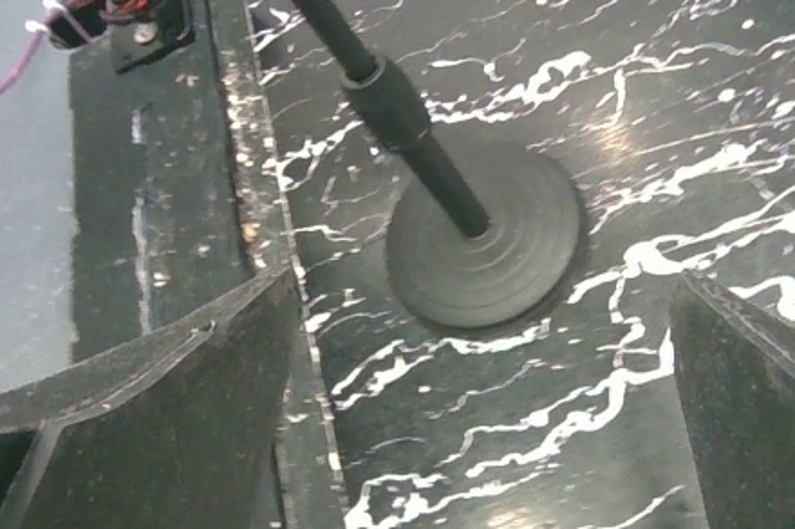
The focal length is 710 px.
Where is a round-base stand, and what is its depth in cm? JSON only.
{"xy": [459, 282], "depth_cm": 35.6}
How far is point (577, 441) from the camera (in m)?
0.316
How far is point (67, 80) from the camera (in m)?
0.565
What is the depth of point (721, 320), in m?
0.115
